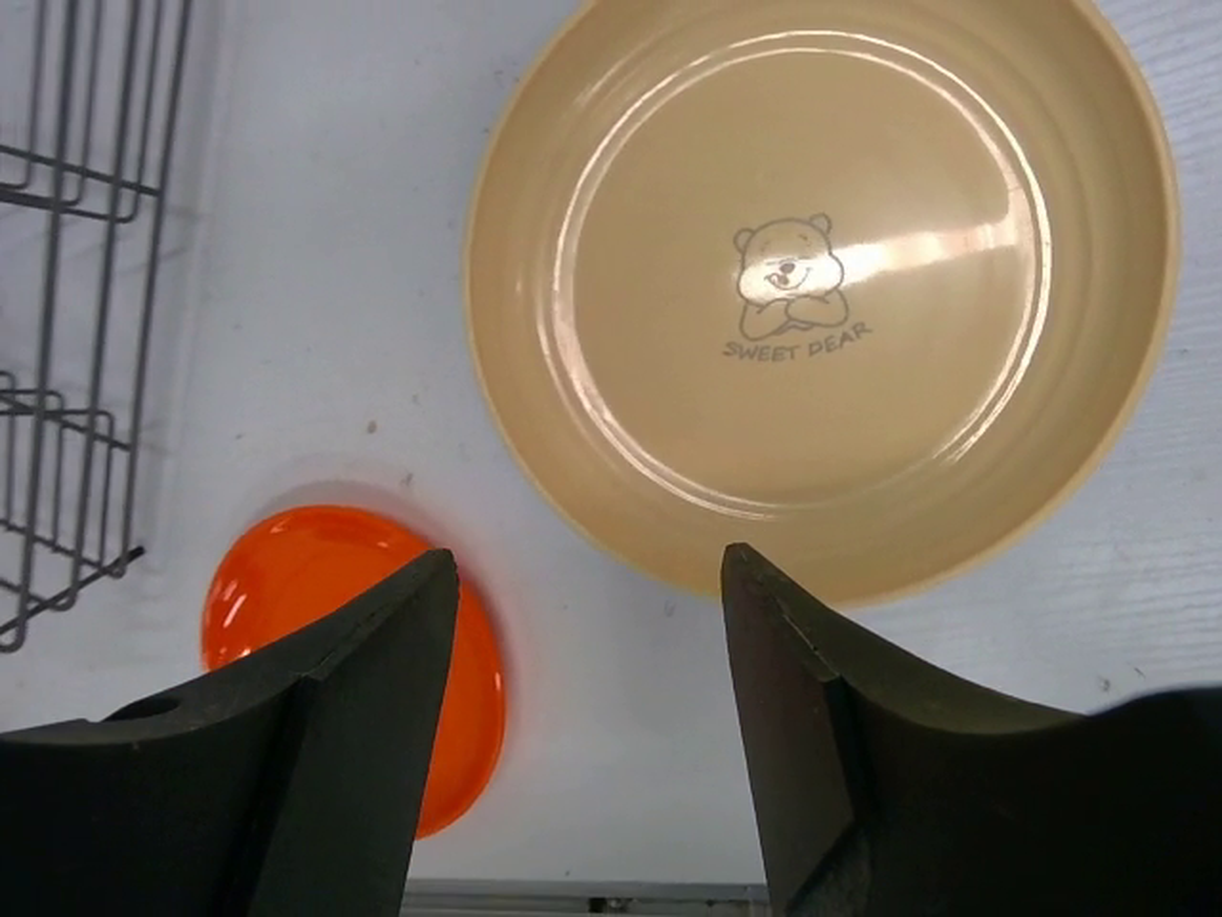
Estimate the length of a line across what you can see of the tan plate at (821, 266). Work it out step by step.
True size: about 19.5 cm
Edge pixels: (468, 301), (1171, 301)
Size in the image = 1171 - 468 = 703 px
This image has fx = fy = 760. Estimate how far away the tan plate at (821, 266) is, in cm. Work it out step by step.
Depth = focal length * true size / size in the image = 760 * 19.5 / 703 = 21.1 cm
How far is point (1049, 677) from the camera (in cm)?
25.1
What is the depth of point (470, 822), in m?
0.33
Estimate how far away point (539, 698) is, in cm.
31.0
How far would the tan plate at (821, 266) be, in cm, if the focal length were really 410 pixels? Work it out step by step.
Depth = focal length * true size / size in the image = 410 * 19.5 / 703 = 11.4 cm
